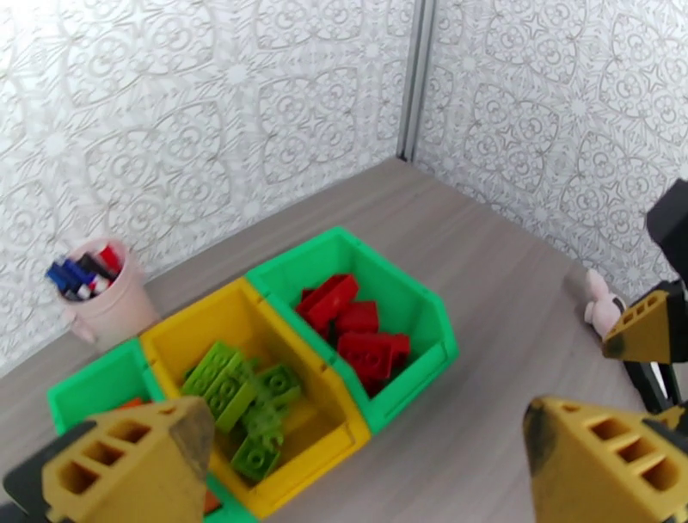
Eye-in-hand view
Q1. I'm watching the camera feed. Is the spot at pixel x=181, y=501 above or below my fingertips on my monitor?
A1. Below.

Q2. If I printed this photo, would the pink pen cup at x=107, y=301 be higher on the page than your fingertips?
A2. Yes.

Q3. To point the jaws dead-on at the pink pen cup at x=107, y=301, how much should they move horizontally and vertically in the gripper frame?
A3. 8.8 inches left, then 2.8 inches down.

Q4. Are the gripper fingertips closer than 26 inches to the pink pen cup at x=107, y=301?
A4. Yes.

